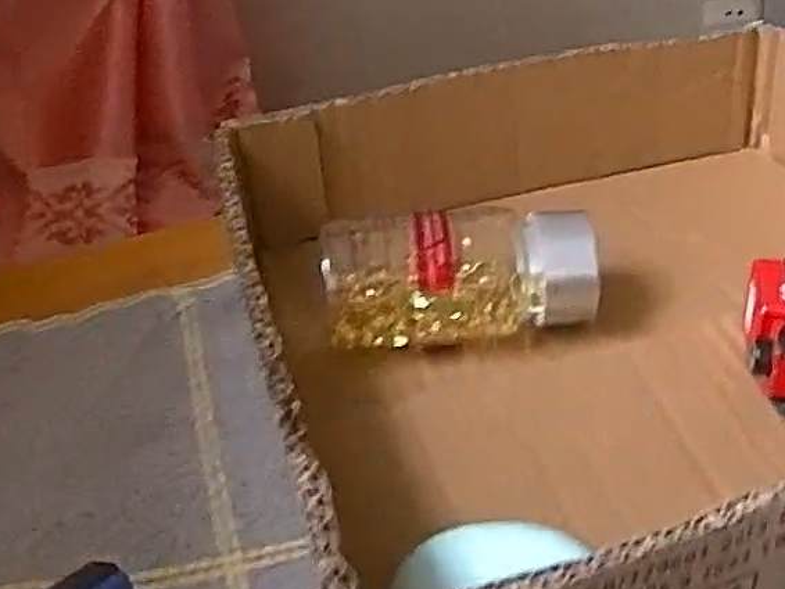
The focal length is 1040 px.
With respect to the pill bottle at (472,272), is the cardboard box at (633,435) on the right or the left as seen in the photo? Right
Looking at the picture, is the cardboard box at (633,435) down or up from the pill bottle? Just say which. Down
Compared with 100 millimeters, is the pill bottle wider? No
